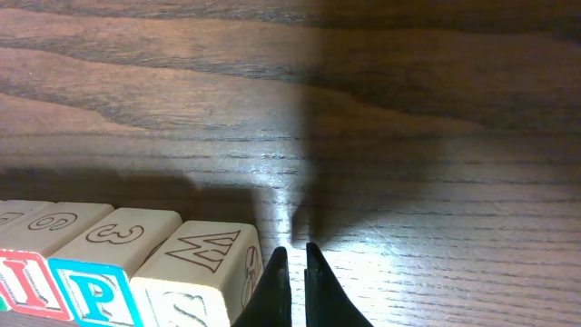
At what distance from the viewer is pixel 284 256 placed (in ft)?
0.277

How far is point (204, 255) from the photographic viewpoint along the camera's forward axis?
9.1cm

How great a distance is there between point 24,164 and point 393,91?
14.6cm

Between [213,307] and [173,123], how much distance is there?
2.28 inches

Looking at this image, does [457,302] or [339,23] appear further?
[457,302]

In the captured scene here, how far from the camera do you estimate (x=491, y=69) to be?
0.070m

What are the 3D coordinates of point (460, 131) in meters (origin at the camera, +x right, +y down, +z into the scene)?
(0.046, -0.008, 0.077)

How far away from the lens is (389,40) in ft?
0.240

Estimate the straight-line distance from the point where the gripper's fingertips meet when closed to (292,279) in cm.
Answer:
1.8

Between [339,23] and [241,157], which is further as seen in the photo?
[241,157]

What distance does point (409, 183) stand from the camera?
86mm

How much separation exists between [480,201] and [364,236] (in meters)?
0.035

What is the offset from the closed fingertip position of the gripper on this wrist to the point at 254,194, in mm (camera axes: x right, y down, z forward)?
(-11, -24, 5)

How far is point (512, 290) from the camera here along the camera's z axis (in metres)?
0.090

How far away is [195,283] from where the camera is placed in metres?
0.080

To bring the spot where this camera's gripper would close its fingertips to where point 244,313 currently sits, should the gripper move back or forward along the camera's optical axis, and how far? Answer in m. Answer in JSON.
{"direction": "back", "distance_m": 0.036}

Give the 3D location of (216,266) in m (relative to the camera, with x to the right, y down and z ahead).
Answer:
(-0.021, 0.031, 0.086)

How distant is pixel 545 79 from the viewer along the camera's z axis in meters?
0.068

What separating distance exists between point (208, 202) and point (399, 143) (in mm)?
67

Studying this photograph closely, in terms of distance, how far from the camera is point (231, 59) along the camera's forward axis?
0.277 ft

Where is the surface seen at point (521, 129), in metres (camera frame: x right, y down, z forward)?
(0.059, -0.008, 0.073)

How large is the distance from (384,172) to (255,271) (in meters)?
0.055

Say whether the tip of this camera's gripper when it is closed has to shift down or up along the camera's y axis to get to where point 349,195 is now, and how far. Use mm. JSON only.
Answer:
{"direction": "up", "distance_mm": 24}

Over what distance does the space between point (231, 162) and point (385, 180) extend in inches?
1.91

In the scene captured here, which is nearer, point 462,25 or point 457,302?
point 462,25
